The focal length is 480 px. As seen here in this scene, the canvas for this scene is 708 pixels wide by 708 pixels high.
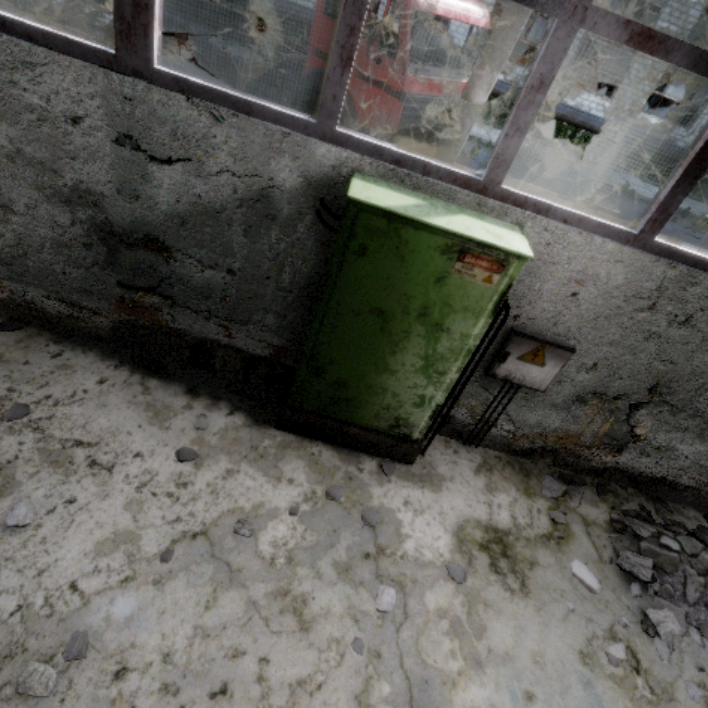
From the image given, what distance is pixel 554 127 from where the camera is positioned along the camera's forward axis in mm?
22841

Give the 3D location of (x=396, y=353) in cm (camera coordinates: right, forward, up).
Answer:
(36, 397, 2)

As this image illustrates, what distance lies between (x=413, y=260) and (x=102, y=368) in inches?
126

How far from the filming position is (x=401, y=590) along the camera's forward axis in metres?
3.91

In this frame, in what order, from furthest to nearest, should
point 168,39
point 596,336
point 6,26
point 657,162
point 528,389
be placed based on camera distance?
point 657,162 → point 168,39 → point 528,389 → point 596,336 → point 6,26

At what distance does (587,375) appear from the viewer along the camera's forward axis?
4517mm

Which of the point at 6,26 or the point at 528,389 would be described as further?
the point at 528,389

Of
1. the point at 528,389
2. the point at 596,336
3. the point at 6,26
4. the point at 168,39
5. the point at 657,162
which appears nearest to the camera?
the point at 6,26

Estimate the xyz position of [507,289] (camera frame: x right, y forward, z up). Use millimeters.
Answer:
(1131, 3466, 486)

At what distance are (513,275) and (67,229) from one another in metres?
3.68

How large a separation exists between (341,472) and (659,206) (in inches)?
136

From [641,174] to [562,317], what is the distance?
66.5ft

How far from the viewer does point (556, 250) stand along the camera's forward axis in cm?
373

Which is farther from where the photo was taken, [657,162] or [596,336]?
[657,162]

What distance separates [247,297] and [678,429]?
14.8 feet

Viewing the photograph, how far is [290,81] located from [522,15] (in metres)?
4.56

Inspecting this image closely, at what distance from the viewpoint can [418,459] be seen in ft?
16.2

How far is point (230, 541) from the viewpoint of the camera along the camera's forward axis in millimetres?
3819

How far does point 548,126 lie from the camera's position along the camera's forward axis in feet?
72.1

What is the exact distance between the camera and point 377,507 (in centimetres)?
440

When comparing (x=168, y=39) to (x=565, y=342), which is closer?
(x=565, y=342)

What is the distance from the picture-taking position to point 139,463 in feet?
13.3

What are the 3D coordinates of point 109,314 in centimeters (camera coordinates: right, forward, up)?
(-234, 464, 39)
